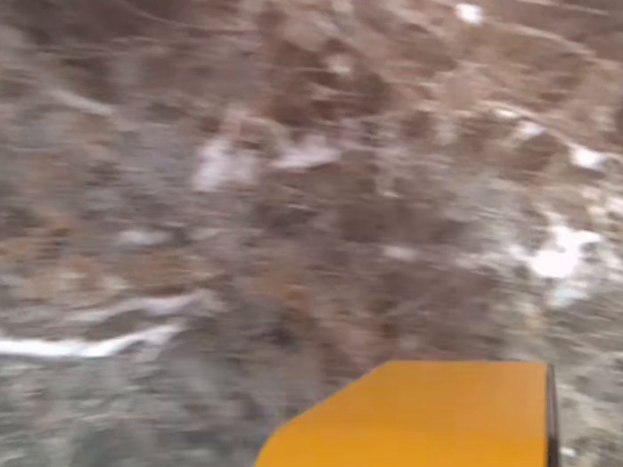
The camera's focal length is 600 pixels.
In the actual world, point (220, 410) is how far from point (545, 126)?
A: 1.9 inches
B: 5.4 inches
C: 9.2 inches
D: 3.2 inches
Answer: B
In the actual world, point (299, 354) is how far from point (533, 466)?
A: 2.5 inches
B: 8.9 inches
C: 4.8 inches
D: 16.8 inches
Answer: C
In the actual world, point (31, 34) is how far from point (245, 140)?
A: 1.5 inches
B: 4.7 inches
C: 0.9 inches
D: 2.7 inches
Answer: D
